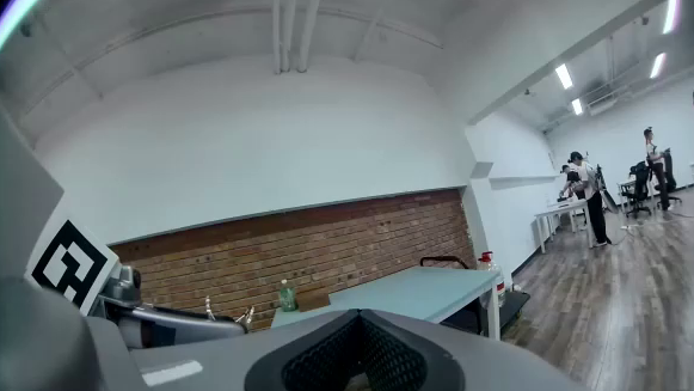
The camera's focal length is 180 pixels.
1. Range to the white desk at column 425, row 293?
Roughly 34.0 in from the viewpoint.
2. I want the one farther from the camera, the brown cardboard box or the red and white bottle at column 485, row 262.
Looks like the red and white bottle.
